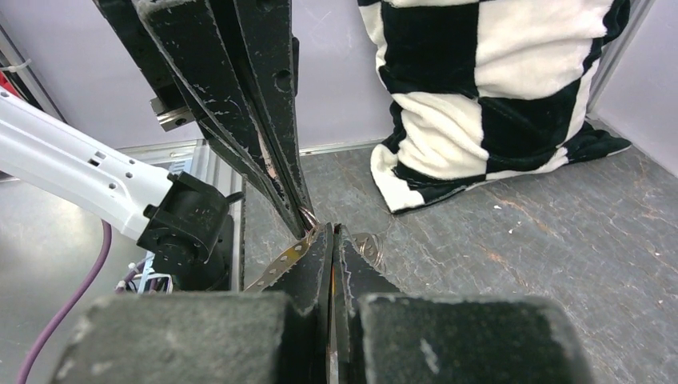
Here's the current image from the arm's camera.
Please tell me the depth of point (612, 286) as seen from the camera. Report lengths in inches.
16.8 in

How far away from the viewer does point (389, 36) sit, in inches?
18.5 in

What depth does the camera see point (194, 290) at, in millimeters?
409 mm

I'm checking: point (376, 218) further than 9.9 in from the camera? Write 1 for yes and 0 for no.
1

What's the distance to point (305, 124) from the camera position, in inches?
25.7 in

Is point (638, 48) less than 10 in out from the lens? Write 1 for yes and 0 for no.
0

